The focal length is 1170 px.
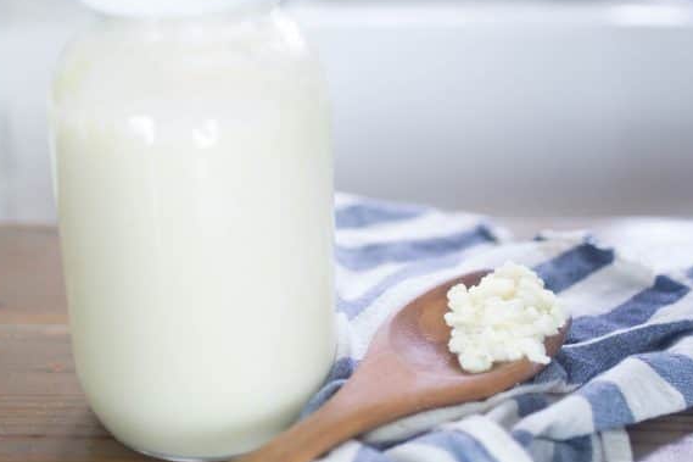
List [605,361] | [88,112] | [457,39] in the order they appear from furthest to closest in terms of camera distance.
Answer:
1. [457,39]
2. [605,361]
3. [88,112]

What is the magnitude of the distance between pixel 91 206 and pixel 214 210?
0.07m

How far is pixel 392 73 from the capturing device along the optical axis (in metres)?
1.54

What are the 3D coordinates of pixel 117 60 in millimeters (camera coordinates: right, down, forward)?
(-114, -85, 575)

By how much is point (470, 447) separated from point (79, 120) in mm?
264

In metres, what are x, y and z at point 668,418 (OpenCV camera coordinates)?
(0.19, 0.11, 0.70)

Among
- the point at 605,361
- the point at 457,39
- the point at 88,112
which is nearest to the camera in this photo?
the point at 88,112

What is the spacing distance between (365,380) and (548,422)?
0.10 meters

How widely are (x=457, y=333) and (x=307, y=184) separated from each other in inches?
5.8

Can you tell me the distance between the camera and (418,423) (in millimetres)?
667

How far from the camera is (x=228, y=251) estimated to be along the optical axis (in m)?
0.60

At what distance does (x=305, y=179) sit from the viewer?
24.5 inches

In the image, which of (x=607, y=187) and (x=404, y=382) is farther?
(x=607, y=187)

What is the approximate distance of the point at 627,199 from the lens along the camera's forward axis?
5.31 ft

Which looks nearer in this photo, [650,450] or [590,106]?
[650,450]

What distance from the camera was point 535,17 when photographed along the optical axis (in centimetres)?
152

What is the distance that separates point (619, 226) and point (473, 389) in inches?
13.8

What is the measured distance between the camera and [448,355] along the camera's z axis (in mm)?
704

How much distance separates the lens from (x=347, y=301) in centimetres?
81

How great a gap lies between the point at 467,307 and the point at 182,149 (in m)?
0.23

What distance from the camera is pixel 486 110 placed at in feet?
5.14

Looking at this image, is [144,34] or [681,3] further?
[681,3]

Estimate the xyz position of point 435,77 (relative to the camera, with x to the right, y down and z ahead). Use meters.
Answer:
(0.12, -0.20, 1.55)
